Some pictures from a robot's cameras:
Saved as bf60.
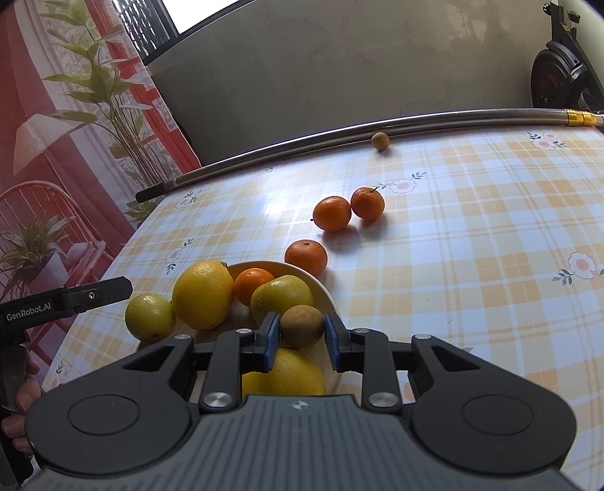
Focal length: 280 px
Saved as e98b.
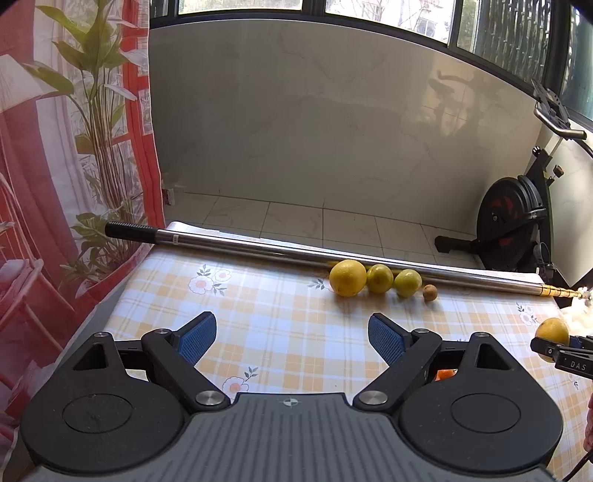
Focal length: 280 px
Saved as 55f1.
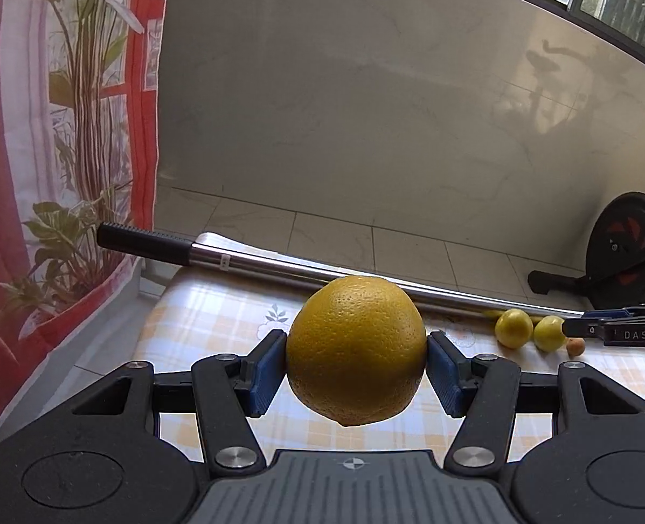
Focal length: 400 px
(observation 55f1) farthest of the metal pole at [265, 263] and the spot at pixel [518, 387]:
the metal pole at [265, 263]
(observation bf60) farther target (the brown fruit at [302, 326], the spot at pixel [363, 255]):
the spot at pixel [363, 255]
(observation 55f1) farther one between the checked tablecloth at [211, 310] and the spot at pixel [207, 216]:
the spot at pixel [207, 216]
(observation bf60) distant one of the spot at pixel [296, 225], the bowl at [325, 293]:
the spot at pixel [296, 225]
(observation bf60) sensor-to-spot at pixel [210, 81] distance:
52 in
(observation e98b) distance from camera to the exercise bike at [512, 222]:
39 in
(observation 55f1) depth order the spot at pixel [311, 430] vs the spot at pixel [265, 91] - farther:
the spot at pixel [265, 91]
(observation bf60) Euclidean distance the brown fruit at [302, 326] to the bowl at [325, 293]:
3 in
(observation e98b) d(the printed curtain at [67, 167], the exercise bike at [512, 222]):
65 in
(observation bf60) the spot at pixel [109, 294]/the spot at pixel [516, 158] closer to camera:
the spot at pixel [109, 294]
